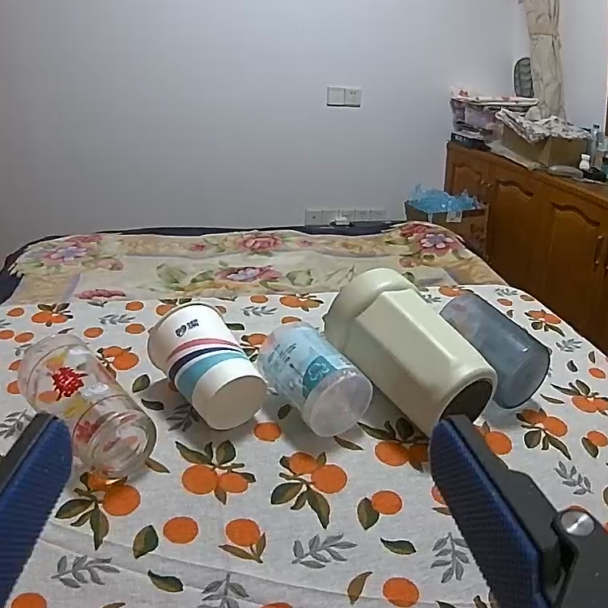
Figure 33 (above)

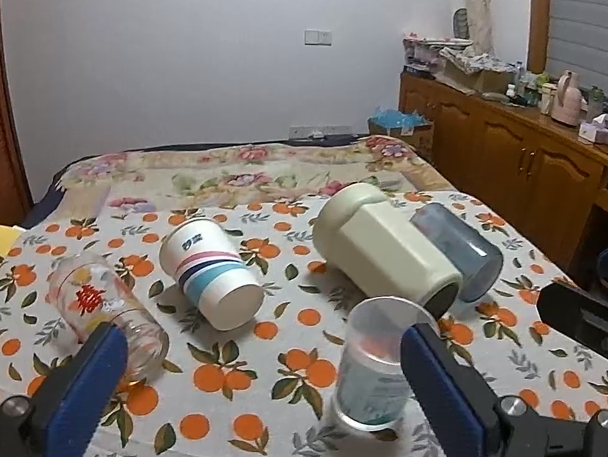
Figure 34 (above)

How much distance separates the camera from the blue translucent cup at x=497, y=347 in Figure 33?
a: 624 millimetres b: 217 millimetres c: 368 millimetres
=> c
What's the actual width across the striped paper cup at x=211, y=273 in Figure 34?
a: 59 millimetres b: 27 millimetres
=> a
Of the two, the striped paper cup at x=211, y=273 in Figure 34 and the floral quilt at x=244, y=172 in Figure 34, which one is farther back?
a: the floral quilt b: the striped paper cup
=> a
